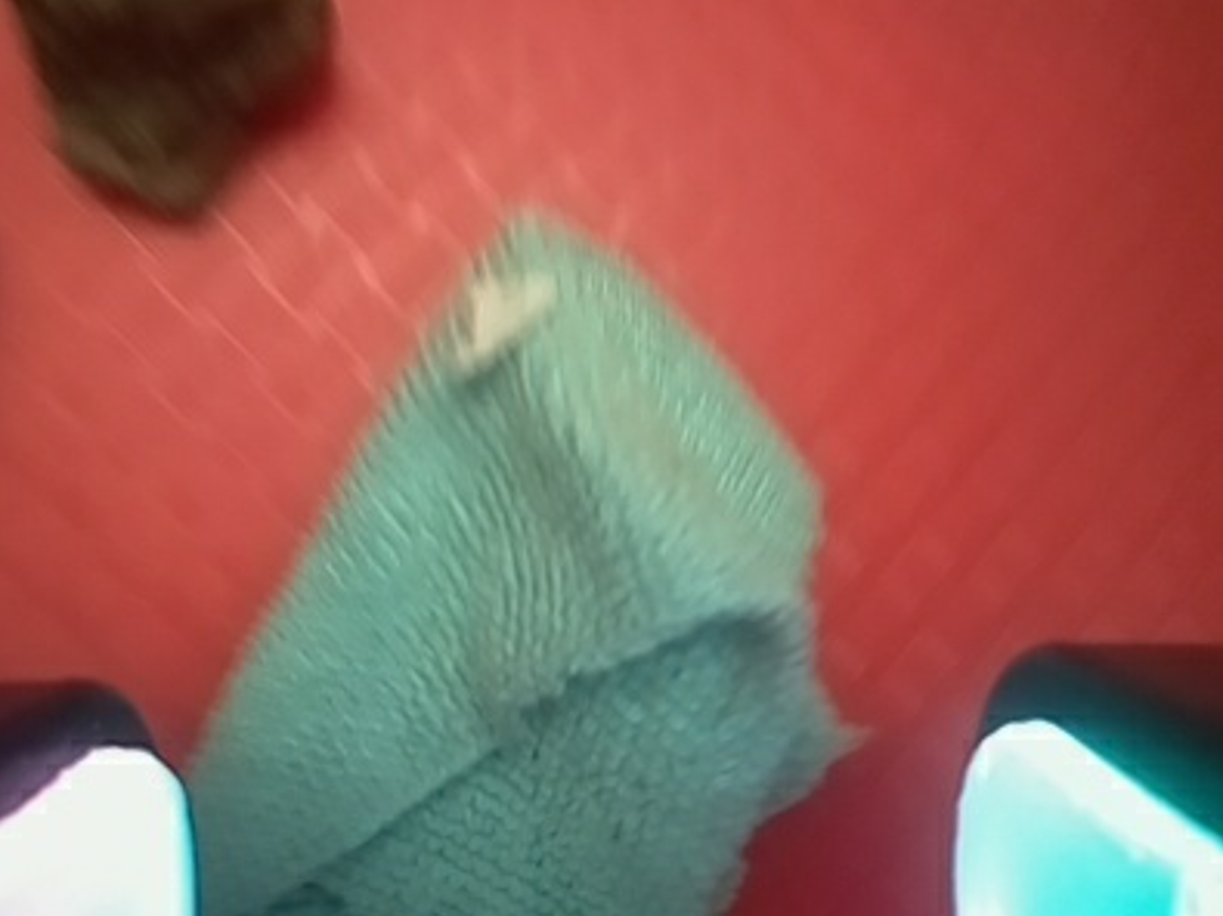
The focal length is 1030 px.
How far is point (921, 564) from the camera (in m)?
0.116
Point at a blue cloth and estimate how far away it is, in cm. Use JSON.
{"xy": [530, 682], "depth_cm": 9.6}
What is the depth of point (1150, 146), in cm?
12.7
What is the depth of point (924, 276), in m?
0.120
